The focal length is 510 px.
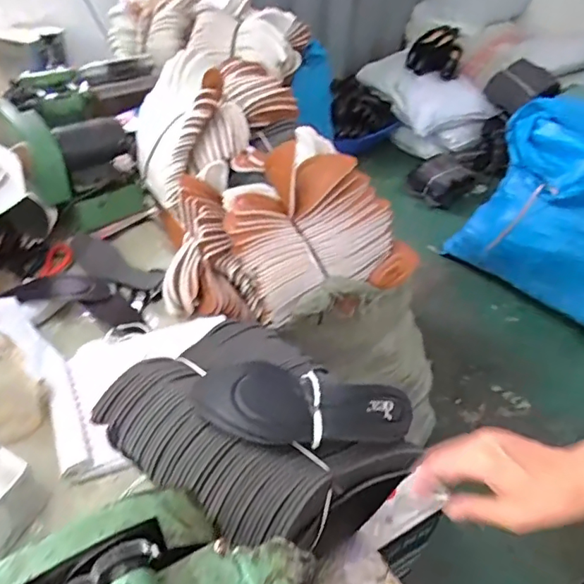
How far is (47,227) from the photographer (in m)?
0.985

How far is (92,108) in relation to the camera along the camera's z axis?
1.143m

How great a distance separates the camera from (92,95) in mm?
1130

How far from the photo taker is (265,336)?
2.313 feet

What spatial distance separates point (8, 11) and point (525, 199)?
2268mm

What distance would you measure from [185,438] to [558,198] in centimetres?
155.6

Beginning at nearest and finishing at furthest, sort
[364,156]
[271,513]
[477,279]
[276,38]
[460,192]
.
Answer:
[271,513] → [276,38] → [477,279] → [460,192] → [364,156]

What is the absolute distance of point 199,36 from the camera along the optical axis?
4.135 feet

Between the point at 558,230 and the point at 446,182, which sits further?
the point at 446,182

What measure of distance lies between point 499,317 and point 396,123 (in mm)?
1283

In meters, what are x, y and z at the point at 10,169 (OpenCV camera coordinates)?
(-0.464, -0.201, 0.825)

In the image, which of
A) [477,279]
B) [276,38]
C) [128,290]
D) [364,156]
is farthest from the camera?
[364,156]

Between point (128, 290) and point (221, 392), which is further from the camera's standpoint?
point (128, 290)

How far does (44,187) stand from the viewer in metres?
1.013

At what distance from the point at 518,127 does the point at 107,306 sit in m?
1.591

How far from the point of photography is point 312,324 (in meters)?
0.948

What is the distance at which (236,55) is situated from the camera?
127.3 cm

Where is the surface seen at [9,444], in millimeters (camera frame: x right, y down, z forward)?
(-381, 206, 684)

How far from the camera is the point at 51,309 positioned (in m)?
0.872

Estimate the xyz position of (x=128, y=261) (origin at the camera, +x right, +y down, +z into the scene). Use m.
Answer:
(-0.332, -0.062, 1.022)

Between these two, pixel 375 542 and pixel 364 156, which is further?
pixel 364 156

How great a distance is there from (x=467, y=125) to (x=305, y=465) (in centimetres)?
243.4

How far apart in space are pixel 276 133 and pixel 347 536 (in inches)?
30.61
